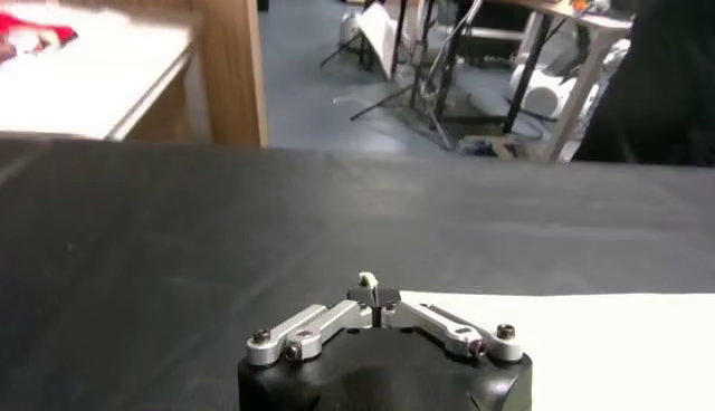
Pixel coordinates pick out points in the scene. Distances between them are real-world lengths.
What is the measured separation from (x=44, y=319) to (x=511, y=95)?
9.805ft

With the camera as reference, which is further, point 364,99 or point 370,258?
point 364,99

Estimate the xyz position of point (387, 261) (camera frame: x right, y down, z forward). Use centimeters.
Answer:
(2.1, 4.0, 26.9)

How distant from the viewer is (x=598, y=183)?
386mm

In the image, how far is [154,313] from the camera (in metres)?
0.217

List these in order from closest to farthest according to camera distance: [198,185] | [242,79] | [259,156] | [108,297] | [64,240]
[108,297] < [64,240] < [198,185] < [259,156] < [242,79]

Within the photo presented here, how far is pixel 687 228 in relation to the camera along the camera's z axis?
1.115ft

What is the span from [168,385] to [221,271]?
0.077 meters

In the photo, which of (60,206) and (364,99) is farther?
(364,99)

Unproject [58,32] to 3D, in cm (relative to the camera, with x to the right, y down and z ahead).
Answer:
(-44.7, -26.0, 54.3)

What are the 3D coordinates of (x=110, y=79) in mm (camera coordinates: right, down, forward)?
(-341, -174, 499)

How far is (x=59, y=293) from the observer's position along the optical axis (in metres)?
0.220

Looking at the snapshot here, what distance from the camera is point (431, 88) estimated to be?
7.322 ft

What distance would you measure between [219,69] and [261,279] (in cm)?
78.4

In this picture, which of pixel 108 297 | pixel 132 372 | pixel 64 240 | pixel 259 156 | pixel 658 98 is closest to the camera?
pixel 132 372

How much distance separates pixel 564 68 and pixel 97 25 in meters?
2.731

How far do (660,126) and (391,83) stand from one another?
2.123 metres

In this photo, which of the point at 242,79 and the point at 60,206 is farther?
the point at 242,79

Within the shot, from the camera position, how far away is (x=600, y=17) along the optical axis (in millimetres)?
1318

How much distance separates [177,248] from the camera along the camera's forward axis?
0.257m

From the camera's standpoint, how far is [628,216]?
0.346 m

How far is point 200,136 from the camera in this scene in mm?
950

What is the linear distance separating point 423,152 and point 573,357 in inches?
76.17
